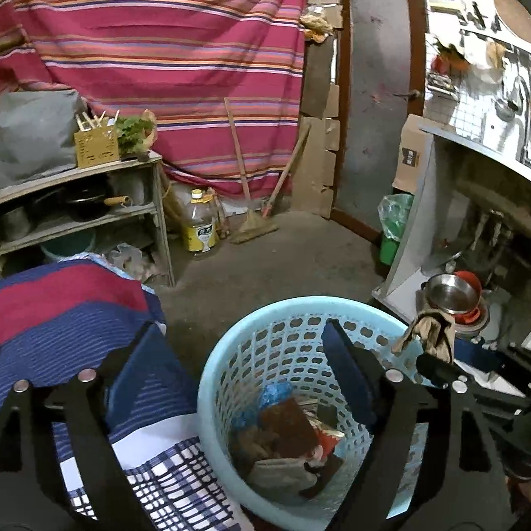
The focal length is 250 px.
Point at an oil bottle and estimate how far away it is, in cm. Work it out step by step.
Position in the image: (199, 234)
Edges: (187, 222), (215, 222)
Span in the image = 215 - 187 = 28 px
True span ≈ 13.4 cm
Depth = focal length * true span / span in the image = 250 * 13.4 / 28 = 119.6 cm
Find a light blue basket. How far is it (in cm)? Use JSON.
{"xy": [275, 343], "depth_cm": 28.6}
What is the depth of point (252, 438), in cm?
26.5
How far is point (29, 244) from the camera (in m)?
0.703
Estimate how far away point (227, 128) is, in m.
1.271
